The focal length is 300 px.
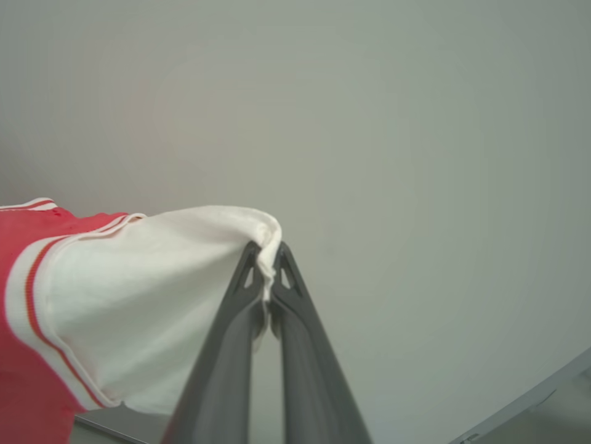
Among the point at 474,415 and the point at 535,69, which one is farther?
the point at 474,415

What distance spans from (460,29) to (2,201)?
49.1 centimetres

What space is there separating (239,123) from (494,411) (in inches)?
22.18

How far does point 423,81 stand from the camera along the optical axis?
0.291 meters

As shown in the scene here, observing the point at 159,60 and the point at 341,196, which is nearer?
the point at 159,60

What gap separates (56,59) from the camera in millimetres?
229

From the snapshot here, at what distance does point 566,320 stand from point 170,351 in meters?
0.481

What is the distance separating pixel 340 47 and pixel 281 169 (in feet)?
0.394

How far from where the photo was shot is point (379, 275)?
0.331 metres

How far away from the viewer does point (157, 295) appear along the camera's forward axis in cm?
12.4

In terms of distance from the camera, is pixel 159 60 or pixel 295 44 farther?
pixel 295 44

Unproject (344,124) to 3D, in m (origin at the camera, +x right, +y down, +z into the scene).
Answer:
(0.044, -0.089, 0.285)

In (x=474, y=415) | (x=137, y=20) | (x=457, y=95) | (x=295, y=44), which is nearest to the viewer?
(x=137, y=20)

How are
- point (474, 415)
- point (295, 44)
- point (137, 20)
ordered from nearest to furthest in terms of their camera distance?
point (137, 20)
point (295, 44)
point (474, 415)

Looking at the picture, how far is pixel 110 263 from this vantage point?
0.397ft

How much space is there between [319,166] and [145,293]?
0.641 feet

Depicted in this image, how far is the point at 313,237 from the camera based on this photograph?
310 mm

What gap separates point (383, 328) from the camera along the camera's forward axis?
1.212 ft

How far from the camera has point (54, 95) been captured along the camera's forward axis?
24.2 cm

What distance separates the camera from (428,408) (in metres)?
0.475

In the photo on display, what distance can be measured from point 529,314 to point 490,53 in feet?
0.917

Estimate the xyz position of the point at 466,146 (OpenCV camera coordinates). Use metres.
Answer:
(0.165, -0.074, 0.315)

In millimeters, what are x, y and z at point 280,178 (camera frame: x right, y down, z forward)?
(-14, -40, 281)
